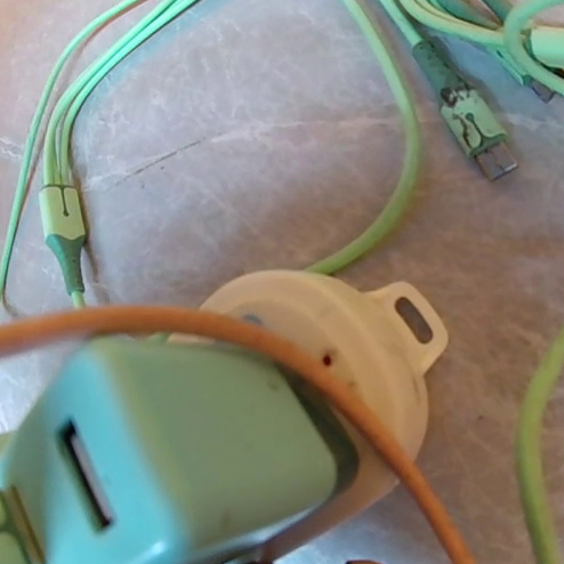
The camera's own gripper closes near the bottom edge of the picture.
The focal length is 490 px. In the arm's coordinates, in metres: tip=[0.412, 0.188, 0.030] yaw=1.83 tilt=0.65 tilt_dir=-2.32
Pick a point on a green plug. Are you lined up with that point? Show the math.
Green plug: at (178, 452)
Spot straight below the gripper: (351, 530)
Error right in the picture ≈ 0.002 m
Error up in the picture ≈ 0.032 m
Picture right, in the arm's axes = (cos(yaw), sin(yaw)) = (cos(1.83), sin(1.83)) = (-0.256, 0.967)
Picture up, in the arm's axes = (-sin(yaw), cos(yaw)) = (-0.967, -0.256)
Move = error right × picture right + error up × picture up = 0.002 × (-0.256, 0.967) + 0.032 × (-0.967, -0.256) = (-0.031, -0.006) m
Goal = tip + move = (0.412, 0.188) + (-0.031, -0.006) = (0.381, 0.182) m
Length of the move = √((-0.031)² + (-0.006)²) = 0.032 m
Lined up (within 0.02 m)? 0.032 ≥ 0.02, so no
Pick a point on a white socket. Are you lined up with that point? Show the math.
White socket: at (349, 337)
Spot straight below the gripper: (351, 530)
Error right in the picture ≈ 0.009 m
Error up in the picture ≈ 0.046 m
Picture right, in the arm's axes = (cos(yaw), sin(yaw)) = (cos(1.83), sin(1.83)) = (-0.256, 0.967)
Picture up, in the arm's axes = (-sin(yaw), cos(yaw)) = (-0.967, -0.256)
Move = error right × picture right + error up × picture up = 0.009 × (-0.256, 0.967) + 0.046 × (-0.967, -0.256) = (-0.047, -0.003) m
Goal = tip + move = (0.412, 0.188) + (-0.047, -0.003) = (0.365, 0.185) m
Length of the move = √((-0.047)² + (-0.003)²) = 0.047 m
Lined up (within 0.02 m)? 0.047 ≥ 0.02, so no
